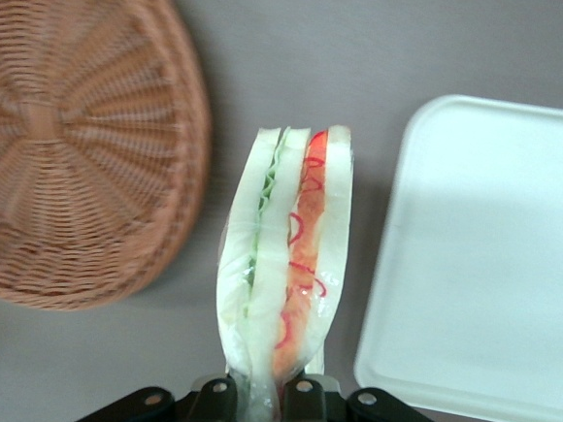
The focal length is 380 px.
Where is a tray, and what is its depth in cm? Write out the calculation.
Pixel: (493, 262)
Edges: (479, 418), (540, 108)
Apparent span = √((540 - 479)² + (418 - 108)²) = 316 px
Actual span ≈ 27.0 cm
Distance = focal length · actual span / apparent span = 380 · 27.0 / 316 = 32.5 cm
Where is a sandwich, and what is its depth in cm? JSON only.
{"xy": [287, 260], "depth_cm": 13.0}
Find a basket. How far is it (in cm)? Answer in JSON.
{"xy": [80, 155], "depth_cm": 30.5}
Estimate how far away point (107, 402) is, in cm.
40.2
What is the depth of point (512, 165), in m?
0.28
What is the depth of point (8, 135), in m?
0.31
